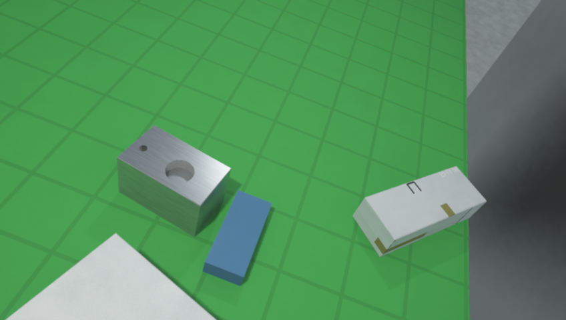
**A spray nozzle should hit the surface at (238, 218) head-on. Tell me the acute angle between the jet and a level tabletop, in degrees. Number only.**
90

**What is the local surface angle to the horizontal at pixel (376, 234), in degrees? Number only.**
90

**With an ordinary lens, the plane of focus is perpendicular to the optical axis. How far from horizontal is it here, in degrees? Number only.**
42

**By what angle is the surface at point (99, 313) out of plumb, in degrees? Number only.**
90

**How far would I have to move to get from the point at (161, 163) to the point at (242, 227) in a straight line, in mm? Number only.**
84

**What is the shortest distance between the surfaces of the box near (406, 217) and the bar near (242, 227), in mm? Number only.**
83

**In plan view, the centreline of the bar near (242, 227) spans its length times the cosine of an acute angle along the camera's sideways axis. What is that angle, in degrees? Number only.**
74

